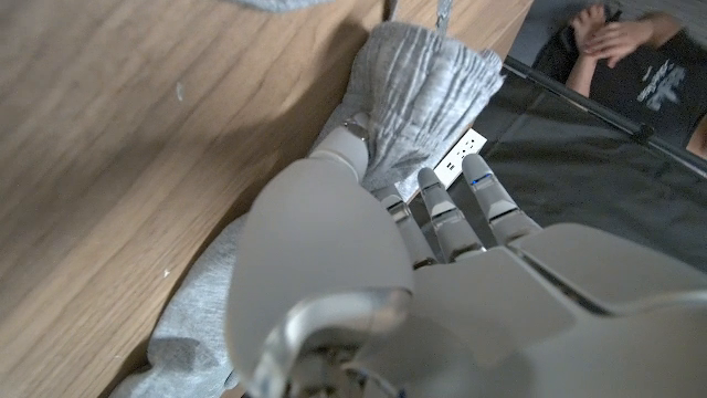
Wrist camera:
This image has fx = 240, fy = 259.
> Compare the depth of the spot at pixel [239, 126] and the spot at pixel [470, 200]; which is closer to the camera?
The spot at pixel [239, 126]
> Need depth of the spot at pixel [356, 82] from the camera. [cm]
Roughly 14.1 cm
> closer to camera: the spot at pixel [128, 110] or the spot at pixel [232, 97]?
The spot at pixel [128, 110]
> What distance is the spot at pixel [175, 229] from the camera at? [cm]
Roughly 13.0 cm
> If I'm looking through this camera, how far away is the spot at pixel [546, 138]? [cm]
Roughly 58.7 cm
> Please determine how far apart the spot at pixel [128, 110] and the spot at pixel [546, 138] are. [cm]
Roughly 74.8 cm
